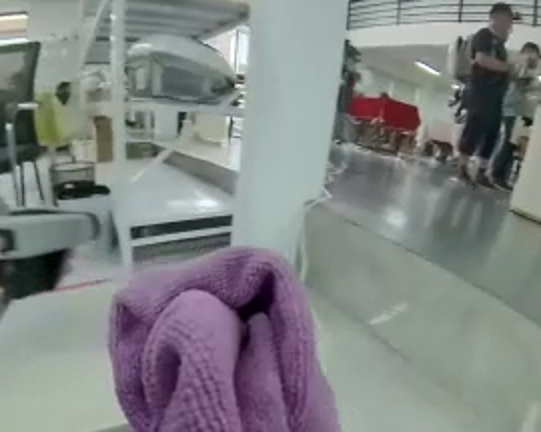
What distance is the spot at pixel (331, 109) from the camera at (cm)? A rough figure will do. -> 107
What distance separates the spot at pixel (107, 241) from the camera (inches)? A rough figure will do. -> 48
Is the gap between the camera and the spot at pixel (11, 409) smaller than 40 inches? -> yes
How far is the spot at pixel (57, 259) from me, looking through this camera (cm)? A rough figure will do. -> 25
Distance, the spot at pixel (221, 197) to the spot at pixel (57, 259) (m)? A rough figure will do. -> 1.30
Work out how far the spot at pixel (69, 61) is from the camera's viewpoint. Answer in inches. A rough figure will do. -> 171
